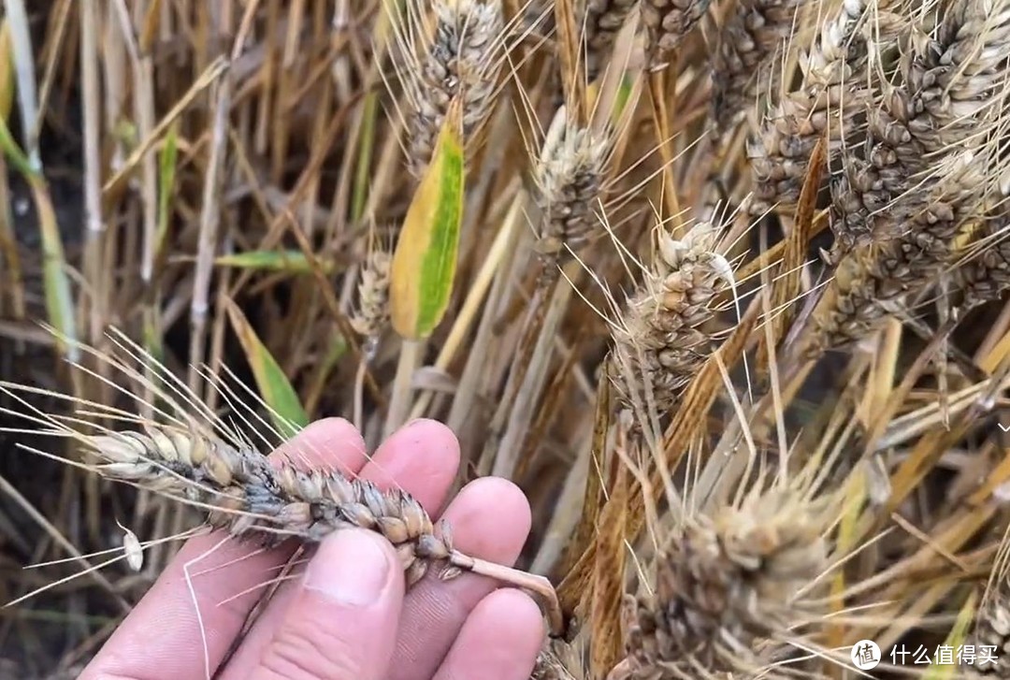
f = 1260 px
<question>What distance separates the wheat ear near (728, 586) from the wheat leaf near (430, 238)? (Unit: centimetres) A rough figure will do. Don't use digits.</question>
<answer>thirteen centimetres</answer>
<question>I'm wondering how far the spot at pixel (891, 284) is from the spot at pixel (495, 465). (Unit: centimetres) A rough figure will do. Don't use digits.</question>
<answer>thirteen centimetres</answer>
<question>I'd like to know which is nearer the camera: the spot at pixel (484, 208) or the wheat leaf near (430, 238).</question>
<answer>the wheat leaf near (430, 238)</answer>
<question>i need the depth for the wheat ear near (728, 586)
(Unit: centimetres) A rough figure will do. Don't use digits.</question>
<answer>twenty-two centimetres</answer>
